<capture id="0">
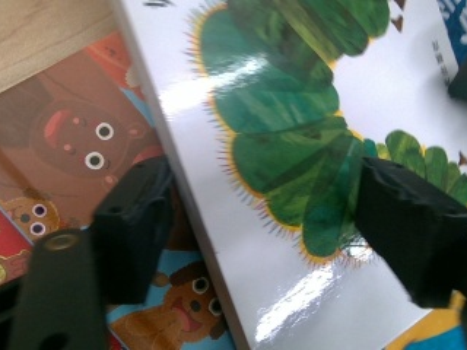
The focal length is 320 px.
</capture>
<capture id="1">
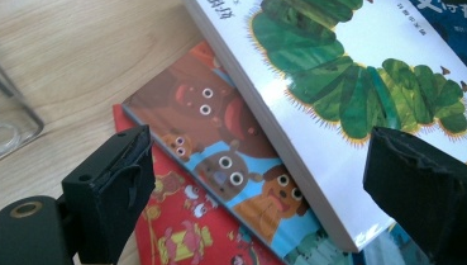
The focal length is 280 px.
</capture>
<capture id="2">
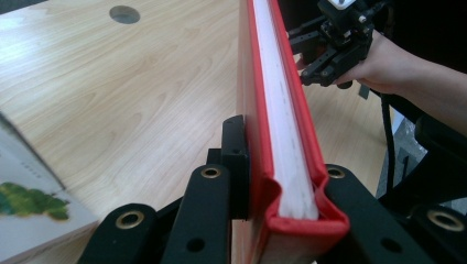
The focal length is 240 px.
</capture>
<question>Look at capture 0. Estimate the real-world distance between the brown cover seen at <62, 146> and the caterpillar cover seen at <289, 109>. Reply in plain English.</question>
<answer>The real-world distance between the brown cover seen at <62, 146> and the caterpillar cover seen at <289, 109> is approximately 7.1 cm.</answer>
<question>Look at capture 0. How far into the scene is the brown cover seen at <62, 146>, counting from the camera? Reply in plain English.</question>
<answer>The range from the camera to the brown cover seen at <62, 146> is 9.6 cm.</answer>
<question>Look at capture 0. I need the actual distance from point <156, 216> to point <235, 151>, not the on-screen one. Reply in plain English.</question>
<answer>From point <156, 216> to point <235, 151> it is 3.1 cm.</answer>
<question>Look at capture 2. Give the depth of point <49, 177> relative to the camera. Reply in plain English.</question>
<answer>The distance from the camera to point <49, 177> comes out to 24.5 cm.</answer>
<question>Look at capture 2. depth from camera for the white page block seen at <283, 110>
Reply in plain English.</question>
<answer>The depth at the white page block seen at <283, 110> is 7.8 cm.</answer>
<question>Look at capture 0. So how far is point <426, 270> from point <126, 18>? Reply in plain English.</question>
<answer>The distance separating point <426, 270> and point <126, 18> is roughly 9.7 cm.</answer>
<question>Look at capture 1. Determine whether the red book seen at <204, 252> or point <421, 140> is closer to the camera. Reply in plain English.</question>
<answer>Of the red book seen at <204, 252> and point <421, 140>, the shallower in depth is point <421, 140>.</answer>
